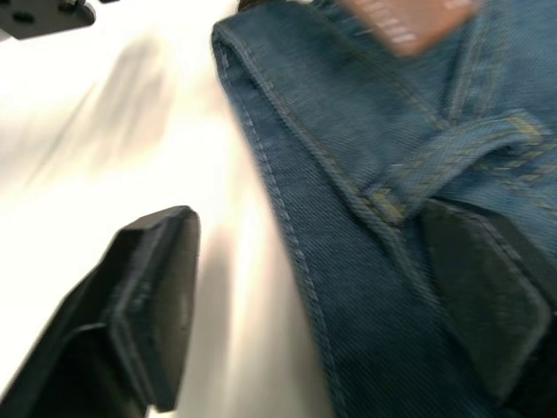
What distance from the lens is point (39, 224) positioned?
0.170 metres

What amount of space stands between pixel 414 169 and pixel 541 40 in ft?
0.237

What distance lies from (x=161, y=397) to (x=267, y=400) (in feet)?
0.114

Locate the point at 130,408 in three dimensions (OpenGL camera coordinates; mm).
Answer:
(-26, -36, -63)

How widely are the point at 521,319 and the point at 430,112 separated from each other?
0.070 m

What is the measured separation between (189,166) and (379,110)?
0.267 feet

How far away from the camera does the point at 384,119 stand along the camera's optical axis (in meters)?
0.115

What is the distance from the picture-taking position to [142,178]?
16.2 centimetres

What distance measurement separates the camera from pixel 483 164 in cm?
10.3

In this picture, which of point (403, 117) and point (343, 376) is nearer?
point (343, 376)

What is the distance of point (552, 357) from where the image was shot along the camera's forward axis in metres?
0.058

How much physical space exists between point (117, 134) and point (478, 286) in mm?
184

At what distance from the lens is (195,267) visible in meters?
0.101

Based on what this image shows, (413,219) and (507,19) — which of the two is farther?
(507,19)

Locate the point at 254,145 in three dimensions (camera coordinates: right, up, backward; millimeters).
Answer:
(-9, 24, -135)

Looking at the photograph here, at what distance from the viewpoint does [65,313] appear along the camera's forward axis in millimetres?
60

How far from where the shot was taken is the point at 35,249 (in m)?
0.160

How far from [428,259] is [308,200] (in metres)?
0.038

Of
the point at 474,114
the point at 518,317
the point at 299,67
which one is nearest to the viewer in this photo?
the point at 518,317

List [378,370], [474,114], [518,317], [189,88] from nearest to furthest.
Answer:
[518,317], [378,370], [474,114], [189,88]

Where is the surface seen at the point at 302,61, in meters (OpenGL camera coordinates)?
(0.010, 0.063, -0.149)

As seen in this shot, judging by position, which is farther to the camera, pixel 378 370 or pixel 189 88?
pixel 189 88

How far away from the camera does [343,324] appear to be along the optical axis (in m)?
0.091
